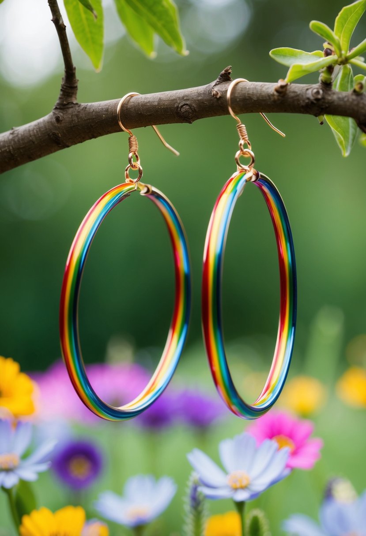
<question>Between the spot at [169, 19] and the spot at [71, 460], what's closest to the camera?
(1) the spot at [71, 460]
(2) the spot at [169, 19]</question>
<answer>2</answer>
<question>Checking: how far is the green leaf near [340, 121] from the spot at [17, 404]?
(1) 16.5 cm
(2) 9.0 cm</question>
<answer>2</answer>
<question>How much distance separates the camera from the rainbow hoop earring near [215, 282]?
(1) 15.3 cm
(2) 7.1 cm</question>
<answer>1</answer>
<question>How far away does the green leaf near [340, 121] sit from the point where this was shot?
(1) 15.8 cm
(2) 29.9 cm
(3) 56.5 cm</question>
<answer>1</answer>
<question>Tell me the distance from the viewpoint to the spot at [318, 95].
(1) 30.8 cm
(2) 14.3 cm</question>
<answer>2</answer>
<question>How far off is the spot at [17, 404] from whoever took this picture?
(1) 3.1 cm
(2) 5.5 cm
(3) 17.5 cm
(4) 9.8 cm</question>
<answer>3</answer>
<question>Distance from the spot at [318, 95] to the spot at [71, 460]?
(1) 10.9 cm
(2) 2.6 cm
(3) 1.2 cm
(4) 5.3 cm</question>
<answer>1</answer>
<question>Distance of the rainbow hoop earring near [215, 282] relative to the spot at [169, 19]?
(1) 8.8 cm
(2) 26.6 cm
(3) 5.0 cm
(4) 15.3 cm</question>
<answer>3</answer>
